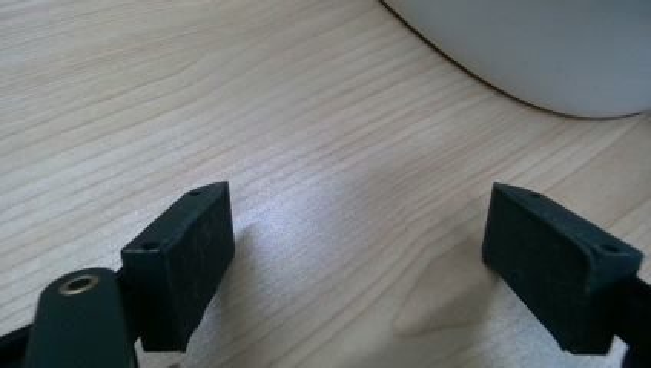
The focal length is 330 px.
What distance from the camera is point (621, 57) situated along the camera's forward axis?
0.10 metres

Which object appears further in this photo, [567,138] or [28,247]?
[567,138]

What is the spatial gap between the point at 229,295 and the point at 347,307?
3.3 cm

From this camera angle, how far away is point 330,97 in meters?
0.13

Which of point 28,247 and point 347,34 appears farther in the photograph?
point 347,34

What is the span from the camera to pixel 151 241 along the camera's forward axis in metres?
0.06

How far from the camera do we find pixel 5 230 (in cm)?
10.3

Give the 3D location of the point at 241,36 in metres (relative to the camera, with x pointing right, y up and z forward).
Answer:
(-0.037, 0.066, 0.148)

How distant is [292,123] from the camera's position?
0.12 metres

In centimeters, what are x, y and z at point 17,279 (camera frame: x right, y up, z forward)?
(-8.9, -2.8, 9.6)

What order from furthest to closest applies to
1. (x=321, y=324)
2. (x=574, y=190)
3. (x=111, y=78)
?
1. (x=111, y=78)
2. (x=574, y=190)
3. (x=321, y=324)

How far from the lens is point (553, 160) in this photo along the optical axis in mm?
117

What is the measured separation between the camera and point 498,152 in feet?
0.39

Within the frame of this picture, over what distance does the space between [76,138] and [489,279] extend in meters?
0.15

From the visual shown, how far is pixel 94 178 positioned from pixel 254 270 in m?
0.07

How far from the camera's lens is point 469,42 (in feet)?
0.41
